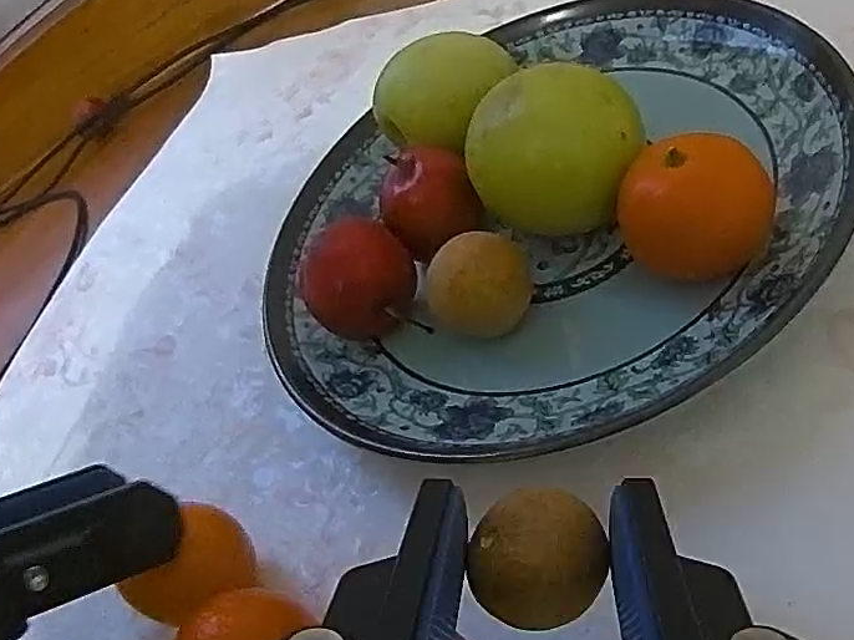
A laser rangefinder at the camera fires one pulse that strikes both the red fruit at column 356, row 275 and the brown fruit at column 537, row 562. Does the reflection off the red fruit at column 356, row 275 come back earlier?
no
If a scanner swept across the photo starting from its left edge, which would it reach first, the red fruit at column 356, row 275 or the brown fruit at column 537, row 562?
the red fruit
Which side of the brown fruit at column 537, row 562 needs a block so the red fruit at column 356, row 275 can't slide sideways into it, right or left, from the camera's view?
left
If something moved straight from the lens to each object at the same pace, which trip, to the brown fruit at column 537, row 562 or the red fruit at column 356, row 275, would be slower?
the red fruit
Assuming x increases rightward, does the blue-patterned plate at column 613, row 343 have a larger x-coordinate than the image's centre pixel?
yes
